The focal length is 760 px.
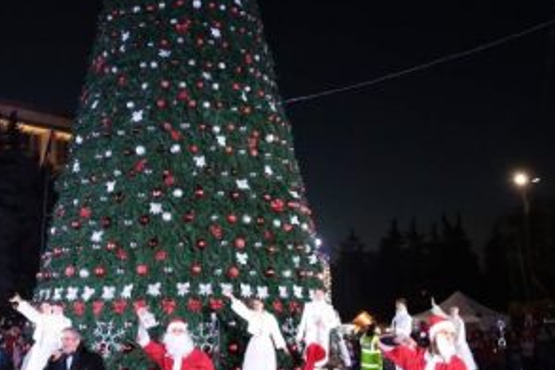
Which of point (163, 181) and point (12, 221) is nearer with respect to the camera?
point (163, 181)

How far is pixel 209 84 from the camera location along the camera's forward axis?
14.5 meters

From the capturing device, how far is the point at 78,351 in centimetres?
845

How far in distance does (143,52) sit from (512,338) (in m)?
21.9

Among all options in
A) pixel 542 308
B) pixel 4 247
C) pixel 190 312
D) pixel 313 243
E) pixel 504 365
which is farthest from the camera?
pixel 542 308

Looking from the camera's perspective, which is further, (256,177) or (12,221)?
(12,221)

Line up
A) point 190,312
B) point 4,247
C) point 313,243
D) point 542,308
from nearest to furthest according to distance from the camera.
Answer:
point 190,312 < point 313,243 < point 4,247 < point 542,308

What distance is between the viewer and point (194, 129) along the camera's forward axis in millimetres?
14112

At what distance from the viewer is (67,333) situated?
27.5 ft

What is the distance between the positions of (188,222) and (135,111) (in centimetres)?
246

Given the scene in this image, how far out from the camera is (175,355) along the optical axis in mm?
8296

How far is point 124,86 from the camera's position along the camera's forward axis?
1450cm

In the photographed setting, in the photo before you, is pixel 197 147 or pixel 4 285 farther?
pixel 4 285

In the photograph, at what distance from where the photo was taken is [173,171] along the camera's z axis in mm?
13838

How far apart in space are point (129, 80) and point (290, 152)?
11.9ft

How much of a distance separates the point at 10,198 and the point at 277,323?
117ft

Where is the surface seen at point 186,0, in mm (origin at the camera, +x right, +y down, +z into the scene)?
(-1799, -3629, 14781)

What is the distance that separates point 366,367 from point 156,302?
19.8 feet

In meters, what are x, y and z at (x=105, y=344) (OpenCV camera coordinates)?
(-3.05, 2.79, 13.43)

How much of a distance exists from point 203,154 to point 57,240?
331 cm

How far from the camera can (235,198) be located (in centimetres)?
1421

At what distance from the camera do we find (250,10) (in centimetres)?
1588

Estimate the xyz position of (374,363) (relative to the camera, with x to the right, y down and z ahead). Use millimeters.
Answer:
(2085, 3904, 17479)
